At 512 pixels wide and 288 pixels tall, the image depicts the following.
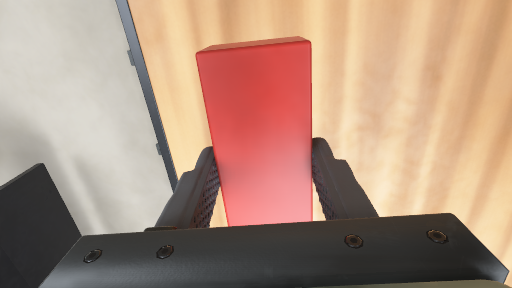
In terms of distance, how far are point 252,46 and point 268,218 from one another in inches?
4.02

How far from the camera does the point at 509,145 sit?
1.220 feet

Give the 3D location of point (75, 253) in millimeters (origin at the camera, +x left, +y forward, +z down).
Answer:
(51, 73, 31)

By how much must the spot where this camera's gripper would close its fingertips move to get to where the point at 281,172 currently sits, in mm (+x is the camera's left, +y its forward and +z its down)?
(-9, -16, 9)

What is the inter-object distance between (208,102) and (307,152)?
5.9 centimetres

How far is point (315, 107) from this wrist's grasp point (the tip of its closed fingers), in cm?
21.5

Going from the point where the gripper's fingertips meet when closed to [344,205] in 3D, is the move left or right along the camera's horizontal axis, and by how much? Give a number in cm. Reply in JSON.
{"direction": "right", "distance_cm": 2.8}

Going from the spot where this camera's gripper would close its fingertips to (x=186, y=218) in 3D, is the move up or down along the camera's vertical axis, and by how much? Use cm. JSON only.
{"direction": "down", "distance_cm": 2.2}

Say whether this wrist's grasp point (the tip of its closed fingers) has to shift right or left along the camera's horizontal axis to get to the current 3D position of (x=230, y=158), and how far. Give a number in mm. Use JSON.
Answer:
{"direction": "left", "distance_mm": 20}

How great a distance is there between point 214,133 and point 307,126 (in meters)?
0.049

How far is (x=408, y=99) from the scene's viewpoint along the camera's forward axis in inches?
13.67

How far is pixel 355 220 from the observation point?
7.3cm

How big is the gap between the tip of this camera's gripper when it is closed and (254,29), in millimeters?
212

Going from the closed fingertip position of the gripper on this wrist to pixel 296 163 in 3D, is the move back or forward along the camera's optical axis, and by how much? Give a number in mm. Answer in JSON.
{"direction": "back", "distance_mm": 19}

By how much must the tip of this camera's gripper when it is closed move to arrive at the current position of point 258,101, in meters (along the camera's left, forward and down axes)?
(0.004, -0.034, -0.029)

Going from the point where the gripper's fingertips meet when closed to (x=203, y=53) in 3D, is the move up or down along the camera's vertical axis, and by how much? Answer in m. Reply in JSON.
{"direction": "up", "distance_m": 0.050}

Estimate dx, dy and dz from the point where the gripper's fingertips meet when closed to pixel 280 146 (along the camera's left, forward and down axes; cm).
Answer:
(-0.8, -2.3, -0.6)

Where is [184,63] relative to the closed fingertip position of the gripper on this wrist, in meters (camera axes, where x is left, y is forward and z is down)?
(0.098, 0.171, -0.112)

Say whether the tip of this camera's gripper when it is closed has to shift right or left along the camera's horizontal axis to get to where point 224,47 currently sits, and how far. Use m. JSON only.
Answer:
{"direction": "left", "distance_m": 0.021}

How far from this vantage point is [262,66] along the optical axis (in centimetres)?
12.2
